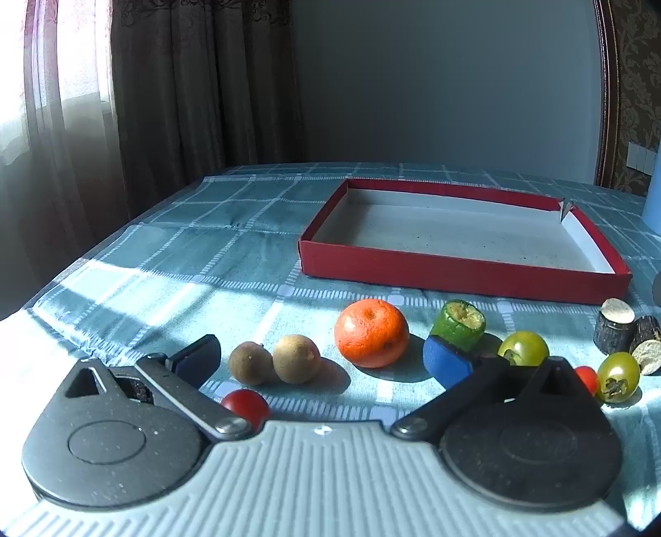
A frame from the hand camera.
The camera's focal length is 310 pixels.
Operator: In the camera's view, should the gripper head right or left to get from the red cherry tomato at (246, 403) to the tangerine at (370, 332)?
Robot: right
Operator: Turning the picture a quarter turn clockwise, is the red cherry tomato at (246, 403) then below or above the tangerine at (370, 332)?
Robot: above
